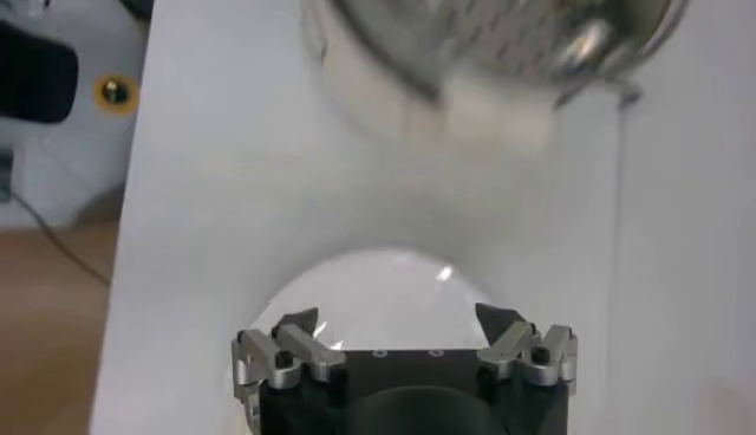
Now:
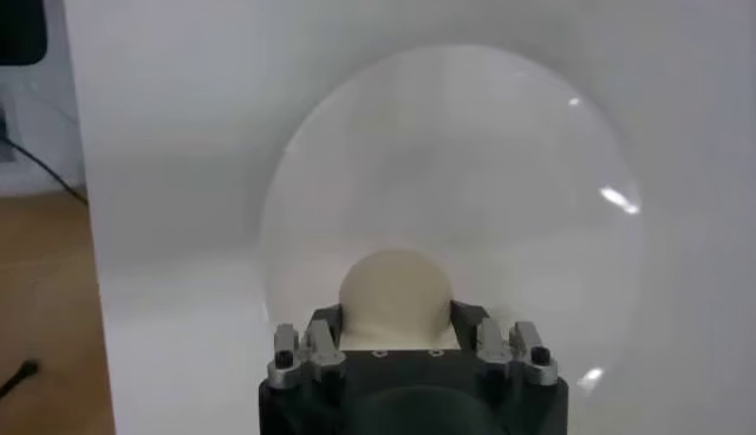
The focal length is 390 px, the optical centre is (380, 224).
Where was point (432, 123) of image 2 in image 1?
[358, 306]
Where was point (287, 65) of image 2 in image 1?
[265, 252]
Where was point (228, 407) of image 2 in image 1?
out of view
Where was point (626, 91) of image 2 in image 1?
[499, 297]
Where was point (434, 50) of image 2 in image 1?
[369, 255]
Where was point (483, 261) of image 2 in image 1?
hidden
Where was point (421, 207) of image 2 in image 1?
hidden
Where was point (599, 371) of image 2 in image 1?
out of view
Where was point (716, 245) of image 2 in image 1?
hidden
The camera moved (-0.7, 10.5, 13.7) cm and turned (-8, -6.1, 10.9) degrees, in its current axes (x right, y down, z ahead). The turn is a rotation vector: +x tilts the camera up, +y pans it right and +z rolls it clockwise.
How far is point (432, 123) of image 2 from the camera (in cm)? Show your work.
Match in image 1: (358, 306)
Lens distortion: small
With the camera's turn undone = (358, 306) rotated by (8, 6.1, -10.9) degrees = (410, 249)
Disparity in y = 249 - 123 = 126 px
Pixels from centre = 249 - 224 = 25 px
Depth = (focal length * move down - pixels from centre * move ahead) / disparity = (390 * 10.5 - 25 * 13.7) / 126 = (4095 - 342.5) / 126 = 3752.5 / 126 = 29.8 cm
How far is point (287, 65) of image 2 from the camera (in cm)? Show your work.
Match in image 1: (265, 252)
Lens distortion: small
With the camera's turn undone = (265, 252) rotated by (8, 6.1, -10.9) degrees = (311, 215)
Disparity in y = 215 - 65 = 150 px
Pixels from centre = 215 - 224 = -9 px
Depth = (focal length * move down - pixels from centre * move ahead) / disparity = (390 * 10.5 - (-9) * 13.7) / 150 = (4095 - (-123.3)) / 150 = 4218.3 / 150 = 28.1 cm
